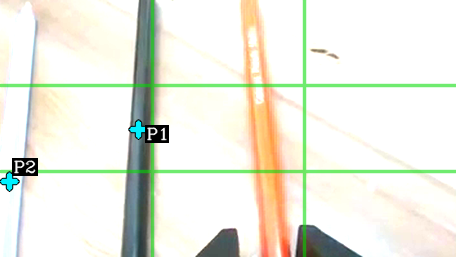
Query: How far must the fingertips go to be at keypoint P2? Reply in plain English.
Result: About 8.8 cm straight-line.
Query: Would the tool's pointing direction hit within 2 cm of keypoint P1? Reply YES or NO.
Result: NO
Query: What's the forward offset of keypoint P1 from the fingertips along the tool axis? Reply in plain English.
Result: 3.9 cm from the fingertips.
